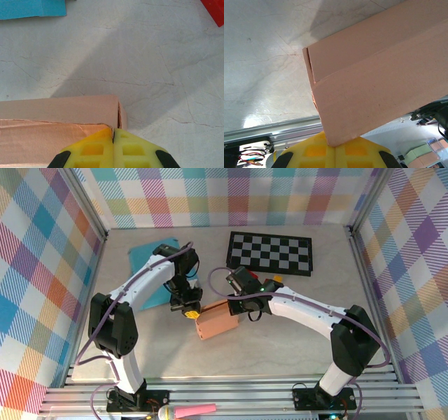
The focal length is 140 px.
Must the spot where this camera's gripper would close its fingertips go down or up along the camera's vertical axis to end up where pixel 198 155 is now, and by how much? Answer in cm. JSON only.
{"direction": "down", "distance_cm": 5.8}

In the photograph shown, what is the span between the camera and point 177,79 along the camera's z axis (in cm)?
18.9

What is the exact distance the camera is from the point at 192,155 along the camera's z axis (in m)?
0.181

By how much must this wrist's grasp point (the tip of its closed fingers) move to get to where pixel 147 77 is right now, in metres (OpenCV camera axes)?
(0.051, -0.044, 0.103)

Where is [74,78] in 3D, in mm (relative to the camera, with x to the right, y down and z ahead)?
(-55, -10, 215)

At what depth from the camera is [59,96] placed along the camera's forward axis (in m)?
0.217

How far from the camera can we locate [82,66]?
213mm

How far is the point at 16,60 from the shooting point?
0.770 ft

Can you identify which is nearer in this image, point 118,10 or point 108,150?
point 108,150

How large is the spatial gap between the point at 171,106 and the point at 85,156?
0.524 ft

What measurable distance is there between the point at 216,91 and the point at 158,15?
0.427 ft

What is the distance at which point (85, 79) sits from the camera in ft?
0.694

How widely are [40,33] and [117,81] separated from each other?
153 mm

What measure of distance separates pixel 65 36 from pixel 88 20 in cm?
4.5

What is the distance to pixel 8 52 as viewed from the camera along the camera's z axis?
0.238 metres

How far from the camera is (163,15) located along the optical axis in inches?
7.71

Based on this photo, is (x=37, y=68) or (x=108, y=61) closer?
(x=108, y=61)

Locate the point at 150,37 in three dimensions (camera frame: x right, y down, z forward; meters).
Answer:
(0.058, -0.068, 0.198)

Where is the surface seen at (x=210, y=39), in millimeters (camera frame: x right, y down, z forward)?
(135, -61, 184)

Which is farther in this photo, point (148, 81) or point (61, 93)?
point (61, 93)

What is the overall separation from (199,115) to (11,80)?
0.977 ft

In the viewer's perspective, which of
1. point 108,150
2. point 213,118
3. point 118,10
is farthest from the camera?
point 118,10

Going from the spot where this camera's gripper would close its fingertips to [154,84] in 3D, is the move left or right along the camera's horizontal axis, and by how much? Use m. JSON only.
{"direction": "right", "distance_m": 0.061}

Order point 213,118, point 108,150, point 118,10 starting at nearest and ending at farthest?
point 108,150
point 213,118
point 118,10

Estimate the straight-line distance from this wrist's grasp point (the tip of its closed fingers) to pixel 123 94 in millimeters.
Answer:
111

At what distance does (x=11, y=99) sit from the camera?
0.233 meters
